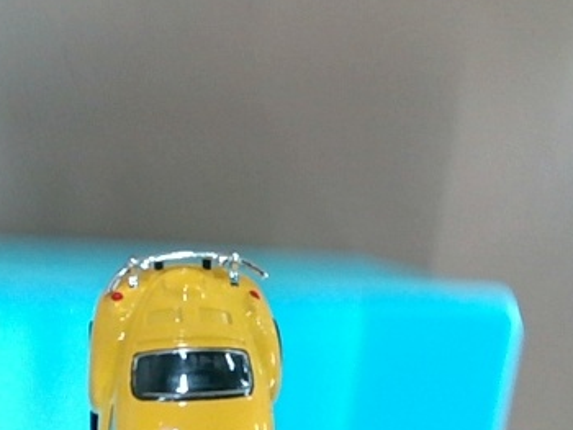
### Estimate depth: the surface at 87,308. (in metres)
The depth is 0.286 metres.

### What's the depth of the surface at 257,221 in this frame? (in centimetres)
It's 31.8 centimetres away.

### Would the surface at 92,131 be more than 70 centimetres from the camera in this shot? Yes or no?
No.

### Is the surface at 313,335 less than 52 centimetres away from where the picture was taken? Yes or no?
Yes.

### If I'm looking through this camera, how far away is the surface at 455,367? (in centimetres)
It's roughly 28.7 centimetres from the lens.

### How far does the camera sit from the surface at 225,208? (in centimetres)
The depth is 30.9 centimetres.

